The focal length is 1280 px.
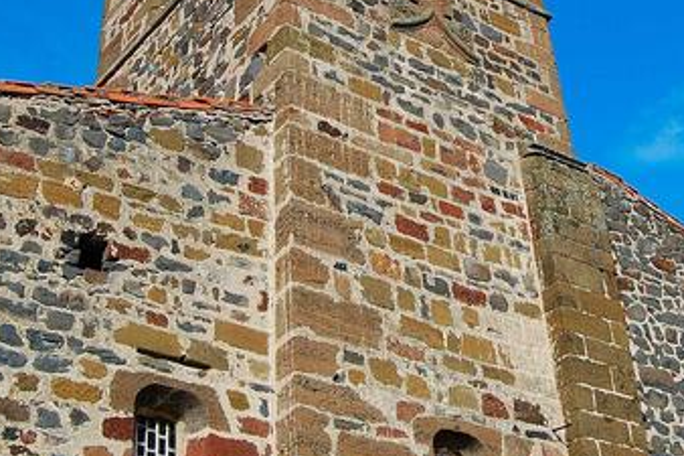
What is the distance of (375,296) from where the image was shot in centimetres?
899

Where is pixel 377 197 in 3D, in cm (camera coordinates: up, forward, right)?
(23, 946, 26)

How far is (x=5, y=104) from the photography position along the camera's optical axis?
8.28 meters

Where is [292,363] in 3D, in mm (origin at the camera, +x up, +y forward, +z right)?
(-862, 8333, -312)

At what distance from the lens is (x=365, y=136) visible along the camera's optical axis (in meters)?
9.70

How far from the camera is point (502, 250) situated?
1010cm

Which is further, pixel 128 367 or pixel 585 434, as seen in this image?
pixel 585 434

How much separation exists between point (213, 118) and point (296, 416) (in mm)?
2309

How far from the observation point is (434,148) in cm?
1013

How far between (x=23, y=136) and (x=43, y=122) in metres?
0.19

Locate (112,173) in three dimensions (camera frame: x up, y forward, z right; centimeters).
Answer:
(37, 854, -151)

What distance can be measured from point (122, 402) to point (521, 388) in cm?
310

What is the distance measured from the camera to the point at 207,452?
8.02 meters

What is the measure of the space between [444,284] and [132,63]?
4.57 m

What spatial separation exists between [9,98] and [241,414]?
2.50 m

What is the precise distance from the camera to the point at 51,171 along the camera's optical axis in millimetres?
8284

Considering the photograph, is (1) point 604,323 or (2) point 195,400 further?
(1) point 604,323

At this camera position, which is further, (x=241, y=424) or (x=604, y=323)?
(x=604, y=323)

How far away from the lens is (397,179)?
969cm

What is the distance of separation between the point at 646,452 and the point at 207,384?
371 cm

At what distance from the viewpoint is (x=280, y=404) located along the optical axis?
8.37 m
